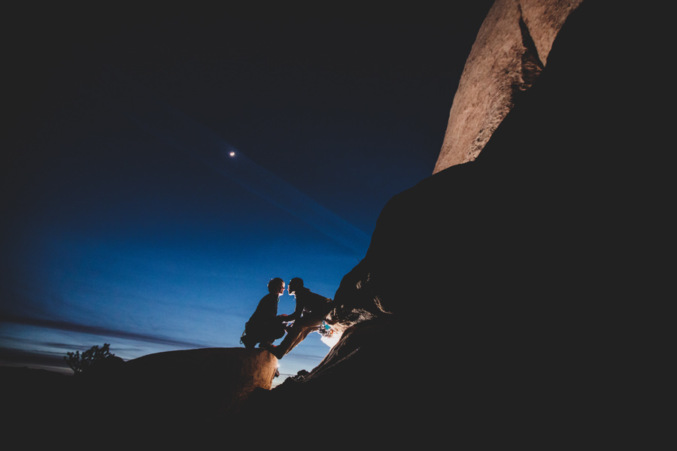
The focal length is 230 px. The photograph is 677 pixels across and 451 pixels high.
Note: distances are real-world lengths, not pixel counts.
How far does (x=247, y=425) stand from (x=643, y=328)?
14.0 ft

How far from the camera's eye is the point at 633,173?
198 centimetres

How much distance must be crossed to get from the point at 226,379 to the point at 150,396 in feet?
4.31

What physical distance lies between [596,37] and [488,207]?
2185mm

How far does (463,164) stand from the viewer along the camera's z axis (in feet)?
12.6

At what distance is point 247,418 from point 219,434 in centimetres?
94

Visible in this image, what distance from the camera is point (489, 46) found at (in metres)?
6.55

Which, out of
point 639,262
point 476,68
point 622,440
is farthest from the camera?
point 476,68

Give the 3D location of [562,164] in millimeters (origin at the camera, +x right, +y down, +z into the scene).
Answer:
(2359, -638, 2459)

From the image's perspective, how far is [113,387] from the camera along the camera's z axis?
12.7ft

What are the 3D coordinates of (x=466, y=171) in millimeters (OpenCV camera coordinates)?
(2049, -876, 3748)

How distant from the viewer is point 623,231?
1916 mm

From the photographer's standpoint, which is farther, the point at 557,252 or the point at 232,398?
the point at 232,398

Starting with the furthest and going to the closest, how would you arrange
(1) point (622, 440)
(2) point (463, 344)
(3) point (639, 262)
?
(2) point (463, 344) → (3) point (639, 262) → (1) point (622, 440)

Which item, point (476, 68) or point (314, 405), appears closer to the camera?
point (314, 405)

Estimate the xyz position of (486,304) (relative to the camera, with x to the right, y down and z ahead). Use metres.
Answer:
(1.74, 0.92, 2.74)

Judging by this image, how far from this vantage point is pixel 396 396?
8.48 ft

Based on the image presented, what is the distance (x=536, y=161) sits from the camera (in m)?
2.70

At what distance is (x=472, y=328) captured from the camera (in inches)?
108

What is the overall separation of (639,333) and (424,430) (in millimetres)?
1815

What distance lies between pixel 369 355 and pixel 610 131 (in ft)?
12.4

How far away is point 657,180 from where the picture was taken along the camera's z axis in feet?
6.09
